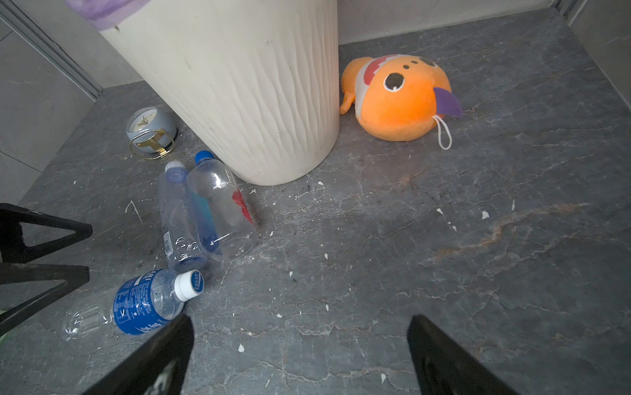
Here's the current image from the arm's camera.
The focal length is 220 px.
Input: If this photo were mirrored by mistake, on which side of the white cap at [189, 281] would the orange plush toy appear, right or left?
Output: left
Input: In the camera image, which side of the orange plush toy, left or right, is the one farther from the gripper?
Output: right
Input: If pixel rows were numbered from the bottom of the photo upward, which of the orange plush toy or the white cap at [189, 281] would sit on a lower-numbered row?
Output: the white cap
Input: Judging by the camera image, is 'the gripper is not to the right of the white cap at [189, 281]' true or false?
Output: false
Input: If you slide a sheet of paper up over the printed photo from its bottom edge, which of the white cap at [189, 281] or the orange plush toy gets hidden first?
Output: the white cap
